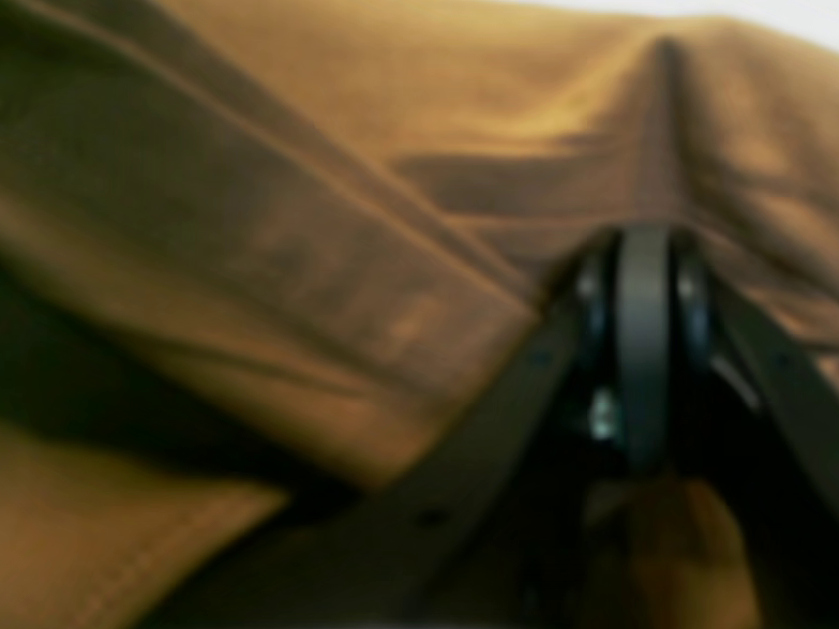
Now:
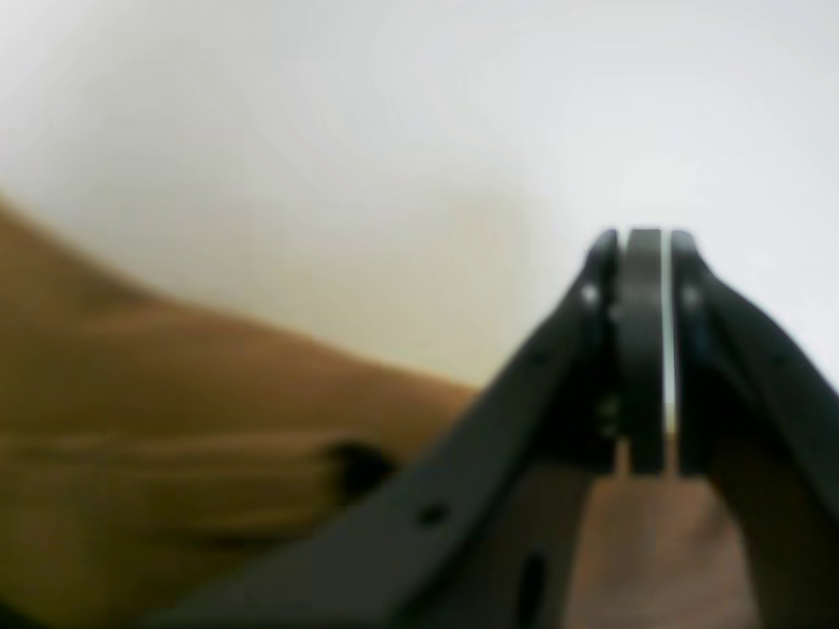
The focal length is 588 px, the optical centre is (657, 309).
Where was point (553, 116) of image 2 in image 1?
out of view
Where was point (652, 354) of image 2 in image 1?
moved
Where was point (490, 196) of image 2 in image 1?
out of view
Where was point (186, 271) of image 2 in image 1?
out of view
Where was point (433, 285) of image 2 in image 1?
out of view
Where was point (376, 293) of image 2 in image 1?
out of view
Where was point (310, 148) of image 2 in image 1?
out of view
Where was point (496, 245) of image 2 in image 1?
out of view
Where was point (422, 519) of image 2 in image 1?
on the gripper
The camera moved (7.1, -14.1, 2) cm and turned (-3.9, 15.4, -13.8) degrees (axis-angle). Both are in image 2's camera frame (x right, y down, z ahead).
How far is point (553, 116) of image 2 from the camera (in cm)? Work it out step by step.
Same point in image 1: out of view, so can't triangulate
Estimated depth ≈ 18.4 cm
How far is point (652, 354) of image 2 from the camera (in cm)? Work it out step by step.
Same point in image 1: it moved, so can't triangulate
Estimated depth ≈ 9.4 cm
